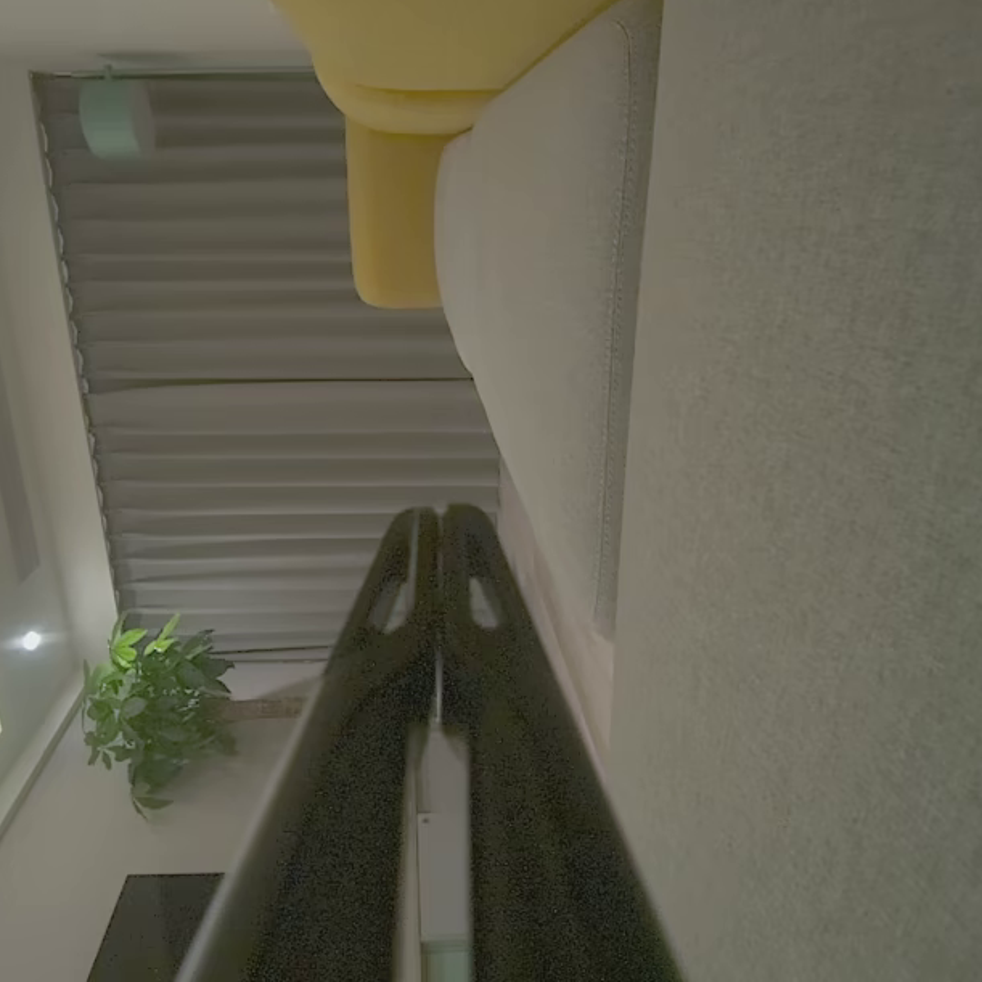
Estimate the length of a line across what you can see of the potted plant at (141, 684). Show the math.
Physical size ≈ 67.3 cm
Edges: (109, 643), (198, 757)
Size in the image = sqrt((198 - 109)^2 + (757 - 643)^2) = 145 px
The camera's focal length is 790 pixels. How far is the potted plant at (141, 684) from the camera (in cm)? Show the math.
Depth = focal length * physical size / size in the image = 790 * 67.3 / 145 = 366.7 cm
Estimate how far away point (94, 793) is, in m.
3.484
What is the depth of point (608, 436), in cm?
64.9
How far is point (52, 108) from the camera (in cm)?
351.4
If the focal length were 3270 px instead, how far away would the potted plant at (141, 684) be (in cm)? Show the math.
Depth = focal length * physical size / size in the image = 3270 * 67.3 / 145 = 1517.7 cm
